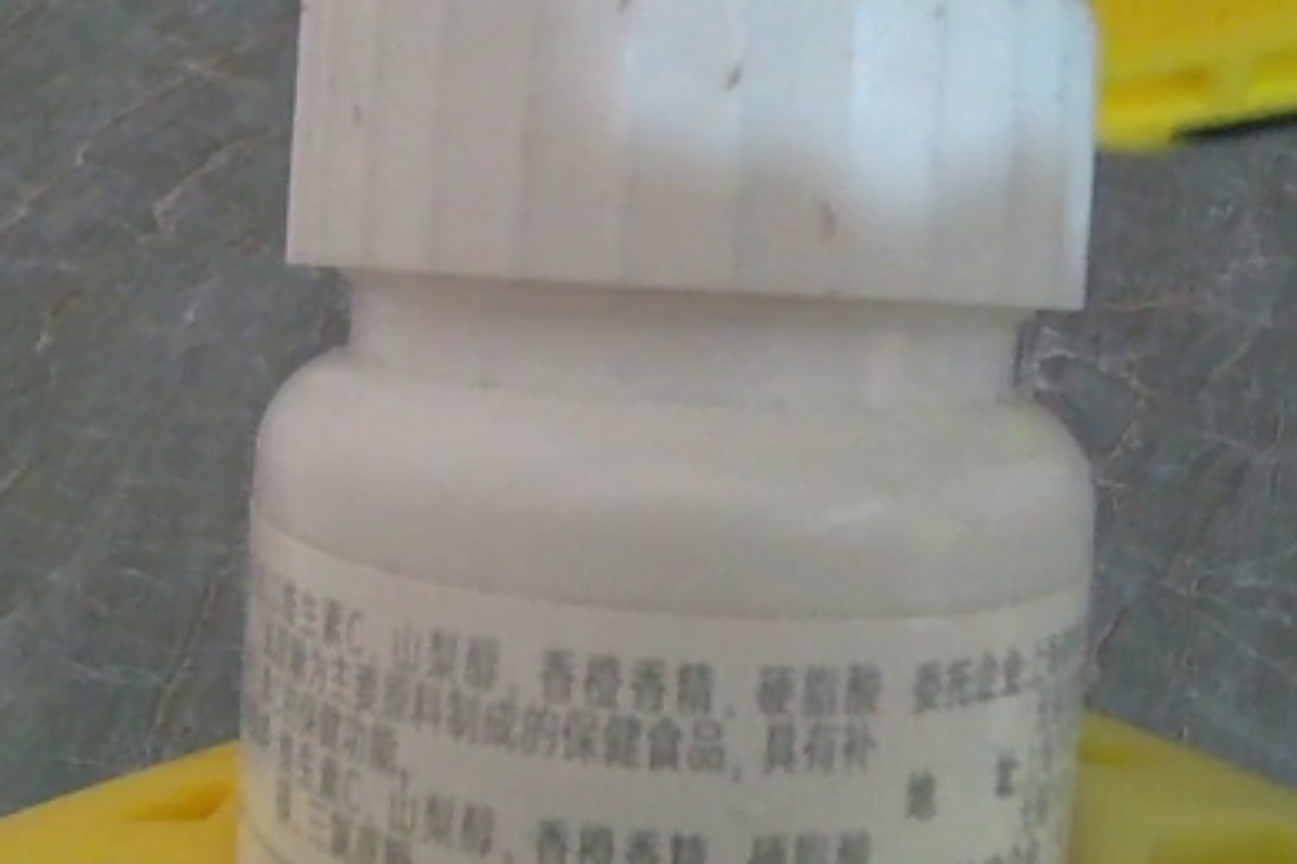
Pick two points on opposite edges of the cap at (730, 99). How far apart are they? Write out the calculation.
Actual size ~ 4.3 cm
Edge pixels: (300, 75), (1093, 120)
Apparent size = sqrt((1093 - 300)**2 + (120 - 75)**2) = 794 px
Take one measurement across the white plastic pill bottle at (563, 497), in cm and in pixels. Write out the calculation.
Actual size ~ 4.4 cm
Edge pixels: (254, 488), (1090, 513)
Apparent size = sqrt((1090 - 254)**2 + (513 - 488)**2) = 836 px
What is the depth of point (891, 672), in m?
0.06
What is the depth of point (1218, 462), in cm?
31.4
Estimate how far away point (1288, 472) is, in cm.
31.3
